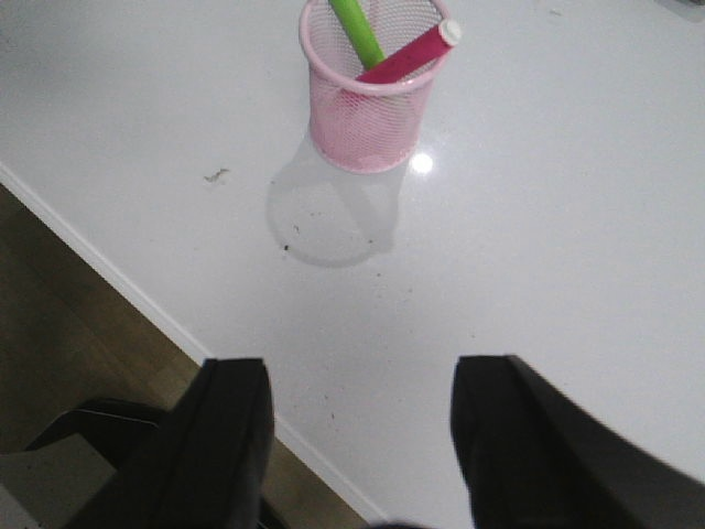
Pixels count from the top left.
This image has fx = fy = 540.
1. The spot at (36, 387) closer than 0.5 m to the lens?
No
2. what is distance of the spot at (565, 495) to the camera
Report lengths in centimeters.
7.8 cm, roughly.
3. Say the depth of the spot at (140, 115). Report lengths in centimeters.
Depth: 40.6 cm.
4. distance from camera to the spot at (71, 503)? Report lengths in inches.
The spot at (71, 503) sits about 30.0 in away.
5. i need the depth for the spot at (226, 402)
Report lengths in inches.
Looks like 3.7 in.
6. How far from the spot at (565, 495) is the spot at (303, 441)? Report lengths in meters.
It's about 0.268 m.
